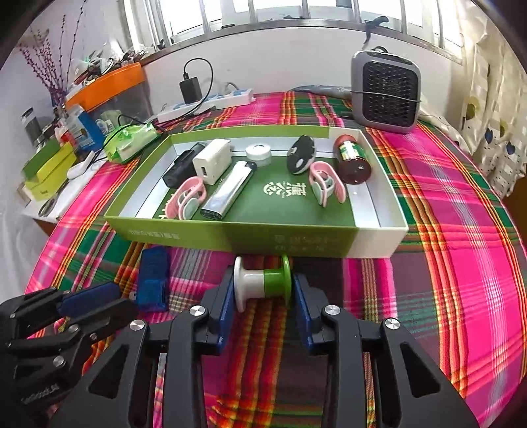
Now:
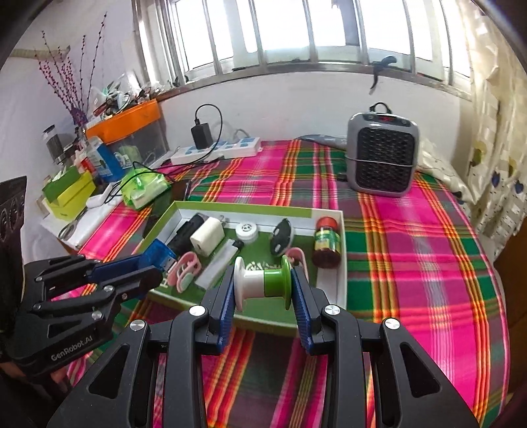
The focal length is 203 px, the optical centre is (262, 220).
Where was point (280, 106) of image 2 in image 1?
[272, 60]
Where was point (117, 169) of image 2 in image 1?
[99, 136]
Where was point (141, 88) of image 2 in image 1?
[124, 52]
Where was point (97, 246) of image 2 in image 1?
[79, 208]
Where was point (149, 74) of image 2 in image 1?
[133, 41]
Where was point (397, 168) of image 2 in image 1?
[402, 102]
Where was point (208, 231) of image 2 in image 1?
[214, 150]
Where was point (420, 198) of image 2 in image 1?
[424, 137]
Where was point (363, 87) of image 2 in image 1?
[356, 43]
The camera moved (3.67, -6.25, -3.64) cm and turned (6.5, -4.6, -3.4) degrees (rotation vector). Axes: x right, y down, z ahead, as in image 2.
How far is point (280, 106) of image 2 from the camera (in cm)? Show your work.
Same point in image 1: (272, 60)
Lens distortion: too large to triangulate
Depth ~ 49.7 cm
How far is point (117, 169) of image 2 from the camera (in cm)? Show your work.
Same point in image 1: (99, 136)
Lens distortion: too large to triangulate
Depth ~ 55.2 cm
